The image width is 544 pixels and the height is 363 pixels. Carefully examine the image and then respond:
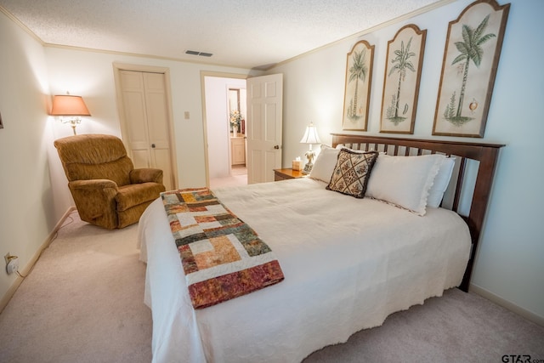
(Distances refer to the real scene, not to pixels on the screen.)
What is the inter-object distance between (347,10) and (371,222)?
74.2 inches

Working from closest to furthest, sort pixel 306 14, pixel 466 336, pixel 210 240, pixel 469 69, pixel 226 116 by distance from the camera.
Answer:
pixel 210 240, pixel 466 336, pixel 469 69, pixel 306 14, pixel 226 116

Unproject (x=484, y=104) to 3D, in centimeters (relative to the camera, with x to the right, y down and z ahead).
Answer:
(156, -57, 181)

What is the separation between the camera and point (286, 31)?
270 centimetres

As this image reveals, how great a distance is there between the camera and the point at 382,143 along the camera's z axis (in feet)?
8.36

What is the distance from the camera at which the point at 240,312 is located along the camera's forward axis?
1034 mm

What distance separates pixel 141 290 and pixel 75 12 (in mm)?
2569

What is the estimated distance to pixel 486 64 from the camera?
5.84ft

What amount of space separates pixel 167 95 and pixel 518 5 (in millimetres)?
4167

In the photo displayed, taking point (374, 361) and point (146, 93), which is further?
point (146, 93)

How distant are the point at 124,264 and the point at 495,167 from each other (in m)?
3.14

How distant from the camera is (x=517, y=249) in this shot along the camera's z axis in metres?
1.76

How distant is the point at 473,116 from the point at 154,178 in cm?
352

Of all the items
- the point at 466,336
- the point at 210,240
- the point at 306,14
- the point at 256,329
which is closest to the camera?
the point at 256,329

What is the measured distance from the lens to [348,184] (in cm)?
222

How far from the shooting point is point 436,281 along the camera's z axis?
1727 mm

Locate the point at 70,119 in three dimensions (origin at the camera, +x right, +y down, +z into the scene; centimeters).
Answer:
(-283, -87, 347)

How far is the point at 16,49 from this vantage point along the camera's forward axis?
2438mm

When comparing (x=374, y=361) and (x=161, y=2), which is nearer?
(x=374, y=361)

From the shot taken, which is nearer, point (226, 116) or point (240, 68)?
point (240, 68)

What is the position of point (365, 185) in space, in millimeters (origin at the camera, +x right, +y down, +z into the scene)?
(816, 37, 2154)

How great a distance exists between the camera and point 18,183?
2.20 m

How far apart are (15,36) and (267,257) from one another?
3327 millimetres
